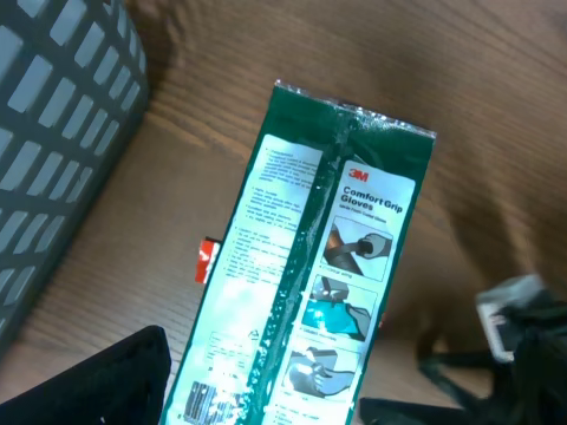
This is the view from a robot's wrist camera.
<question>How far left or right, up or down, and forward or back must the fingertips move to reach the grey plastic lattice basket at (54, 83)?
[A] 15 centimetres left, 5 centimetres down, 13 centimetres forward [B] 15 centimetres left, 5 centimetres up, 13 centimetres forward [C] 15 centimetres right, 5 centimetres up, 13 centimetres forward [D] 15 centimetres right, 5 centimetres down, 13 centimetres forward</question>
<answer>B</answer>
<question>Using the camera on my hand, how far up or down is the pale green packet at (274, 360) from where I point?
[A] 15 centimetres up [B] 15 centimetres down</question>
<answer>B</answer>
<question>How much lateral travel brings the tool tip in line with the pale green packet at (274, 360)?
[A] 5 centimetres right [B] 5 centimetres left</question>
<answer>B</answer>
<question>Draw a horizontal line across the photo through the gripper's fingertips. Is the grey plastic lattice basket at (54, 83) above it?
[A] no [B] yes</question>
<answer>B</answer>
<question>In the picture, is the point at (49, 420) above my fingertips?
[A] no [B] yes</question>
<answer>A</answer>
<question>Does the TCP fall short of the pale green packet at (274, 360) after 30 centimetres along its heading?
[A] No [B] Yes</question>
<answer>A</answer>
